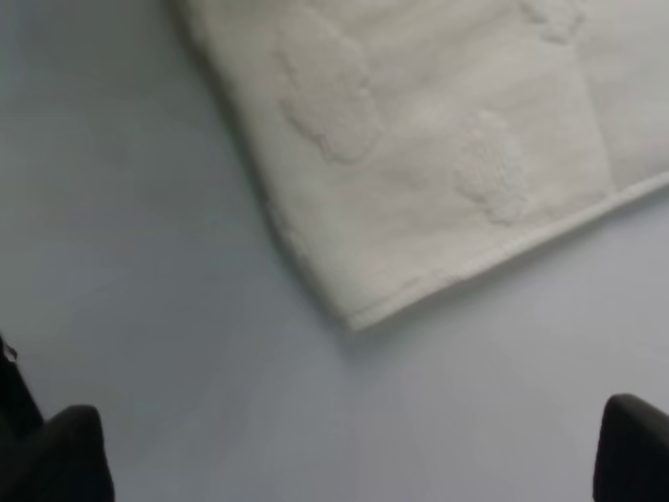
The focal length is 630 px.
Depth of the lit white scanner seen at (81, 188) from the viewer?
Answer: I don't see the lit white scanner anywhere in the frame.
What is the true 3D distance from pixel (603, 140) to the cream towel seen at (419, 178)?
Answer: ~6.8 centimetres
